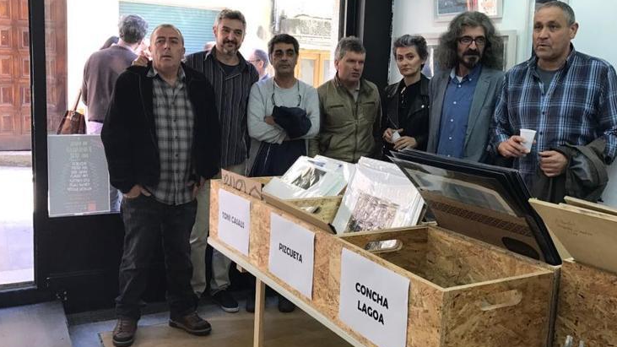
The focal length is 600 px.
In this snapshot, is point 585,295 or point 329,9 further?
point 329,9

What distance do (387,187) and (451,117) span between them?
1.02m

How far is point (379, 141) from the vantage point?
3188mm

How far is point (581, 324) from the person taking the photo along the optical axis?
4.14ft

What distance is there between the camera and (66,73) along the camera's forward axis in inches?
120

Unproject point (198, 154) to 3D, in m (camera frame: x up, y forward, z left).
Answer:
(0.09, 2.92, 0.53)

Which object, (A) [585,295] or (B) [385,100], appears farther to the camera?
(B) [385,100]

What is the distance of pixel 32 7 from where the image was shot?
113 inches

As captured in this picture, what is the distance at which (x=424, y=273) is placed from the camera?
1.70m

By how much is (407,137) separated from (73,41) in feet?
5.69

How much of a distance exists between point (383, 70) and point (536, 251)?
247 centimetres

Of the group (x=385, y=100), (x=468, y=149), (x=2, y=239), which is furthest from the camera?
(x=2, y=239)

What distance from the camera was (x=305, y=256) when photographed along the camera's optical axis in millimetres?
1618

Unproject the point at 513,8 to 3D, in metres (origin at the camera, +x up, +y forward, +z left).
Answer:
(0.79, 2.82, -0.97)

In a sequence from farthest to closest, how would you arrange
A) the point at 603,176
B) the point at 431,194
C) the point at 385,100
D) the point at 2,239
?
the point at 2,239
the point at 385,100
the point at 603,176
the point at 431,194

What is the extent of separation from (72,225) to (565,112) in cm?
240

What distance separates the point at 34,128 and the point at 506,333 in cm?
253

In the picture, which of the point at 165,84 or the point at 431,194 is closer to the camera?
the point at 431,194

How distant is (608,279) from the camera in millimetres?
1200

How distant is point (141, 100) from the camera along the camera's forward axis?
275 cm

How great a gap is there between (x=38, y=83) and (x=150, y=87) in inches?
23.7

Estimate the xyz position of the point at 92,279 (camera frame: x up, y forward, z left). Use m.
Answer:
(-0.55, 3.20, 1.13)

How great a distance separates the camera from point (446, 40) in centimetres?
271
